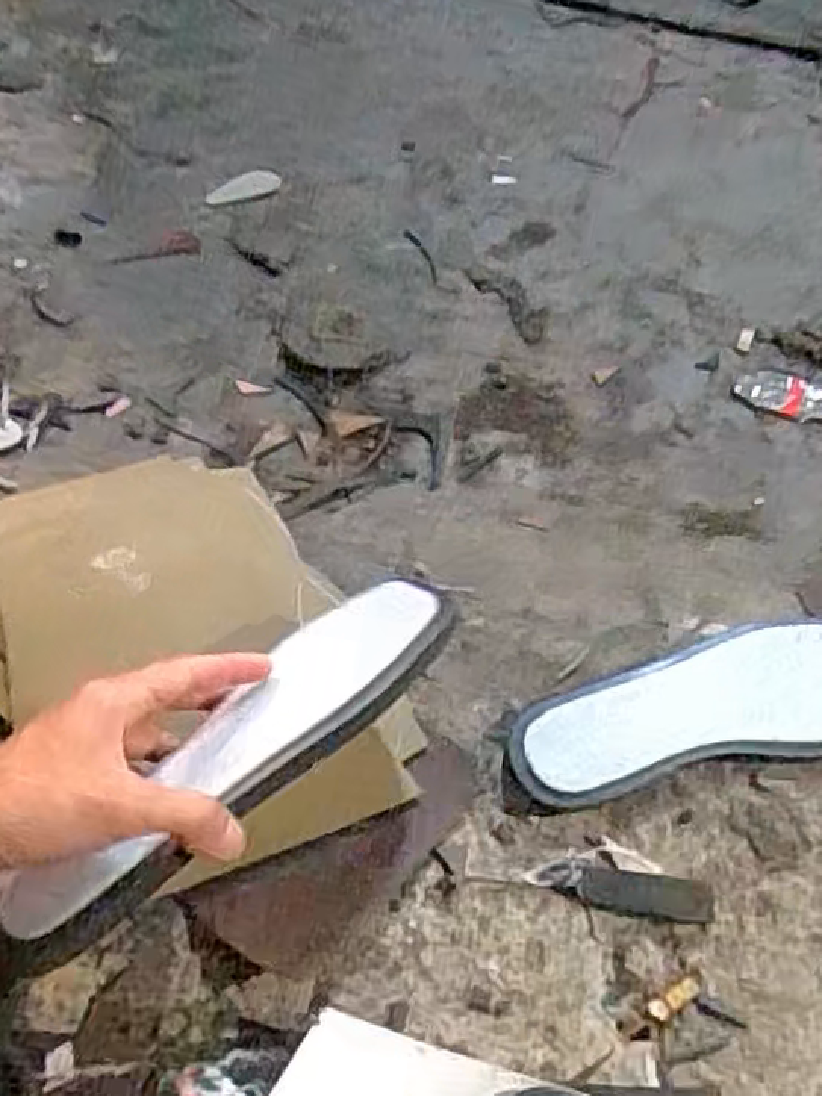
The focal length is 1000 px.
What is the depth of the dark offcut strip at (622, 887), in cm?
54.9
